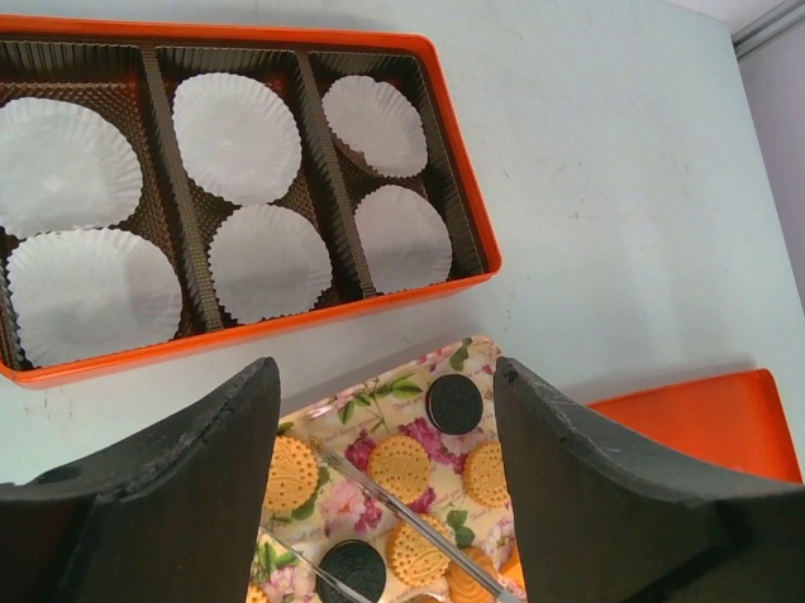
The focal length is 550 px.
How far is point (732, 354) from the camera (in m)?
0.599
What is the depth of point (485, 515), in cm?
41.6
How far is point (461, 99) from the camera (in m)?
0.505
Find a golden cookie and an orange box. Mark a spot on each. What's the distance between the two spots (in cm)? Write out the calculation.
Golden cookie: at (398, 468), depth ≈ 38.1 cm
Orange box: at (18, 34), depth ≈ 30.5 cm
Gap in the image plane ≈ 34.4 cm
Depth gap = 38.1 − 30.5 = 7.6 cm
Total distance = √(gap in the image plane² + depth gap²) = √(34.4² + 7.6²) = 35.2 cm
